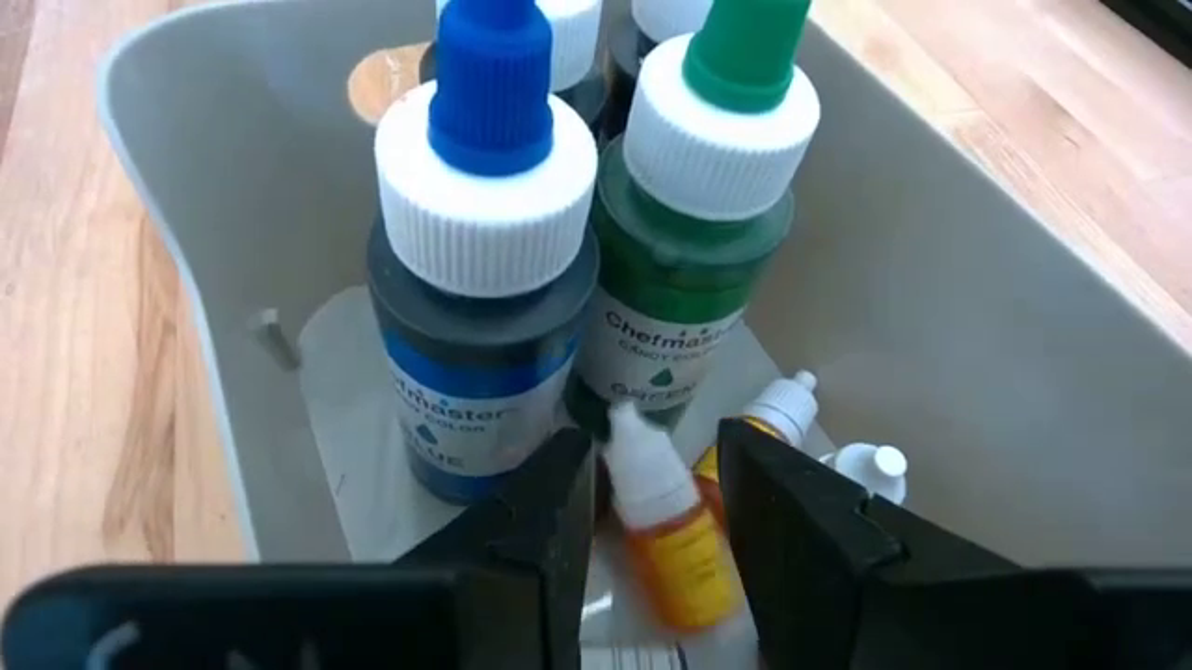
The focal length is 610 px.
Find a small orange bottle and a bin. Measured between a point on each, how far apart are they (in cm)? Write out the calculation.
Small orange bottle: at (665, 512), depth ≈ 12.5 cm
Bin: at (1008, 319), depth ≈ 11.4 cm
Difference in the image plane ≈ 7.6 cm
Depth difference = 12.5 − 11.4 = 1.1 cm
Straight-line distance = √(difference in the image plane² + depth difference²) = √(7.6² + 1.1²) = 7.7 cm
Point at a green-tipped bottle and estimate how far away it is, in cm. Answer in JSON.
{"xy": [699, 242], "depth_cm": 9.8}
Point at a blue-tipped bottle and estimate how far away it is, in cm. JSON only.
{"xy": [474, 280], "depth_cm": 8.0}
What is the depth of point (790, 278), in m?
0.165
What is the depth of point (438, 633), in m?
0.036
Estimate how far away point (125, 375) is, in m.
0.153
